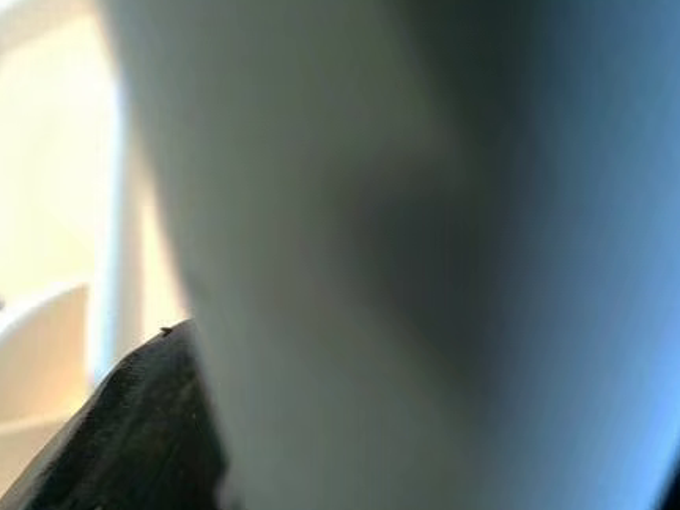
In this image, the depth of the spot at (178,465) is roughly 7 cm.
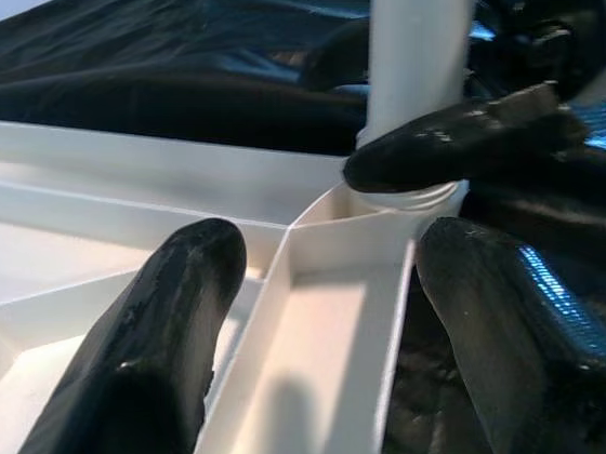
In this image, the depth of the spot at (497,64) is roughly 17 cm.
